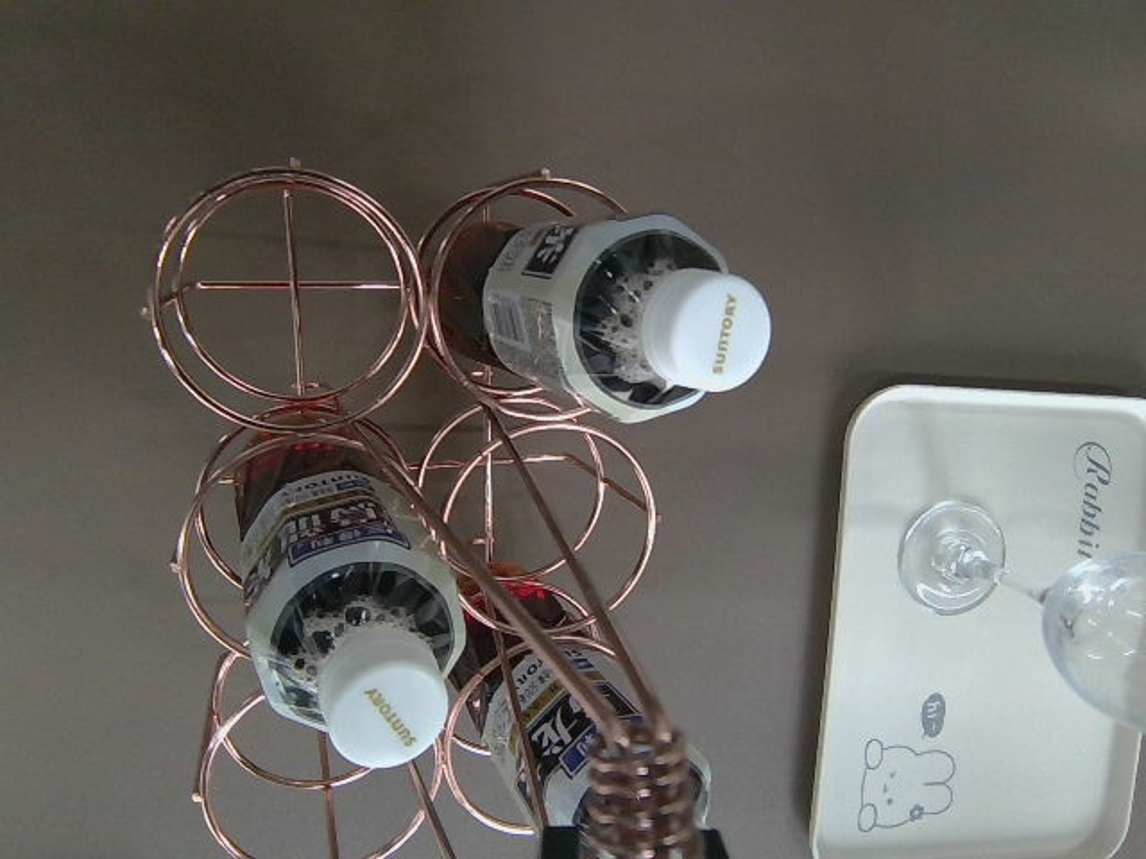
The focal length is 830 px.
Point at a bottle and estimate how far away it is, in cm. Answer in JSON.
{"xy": [622, 314], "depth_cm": 24.9}
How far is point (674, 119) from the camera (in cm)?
45.3
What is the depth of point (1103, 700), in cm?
35.9
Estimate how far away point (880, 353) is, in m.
0.49
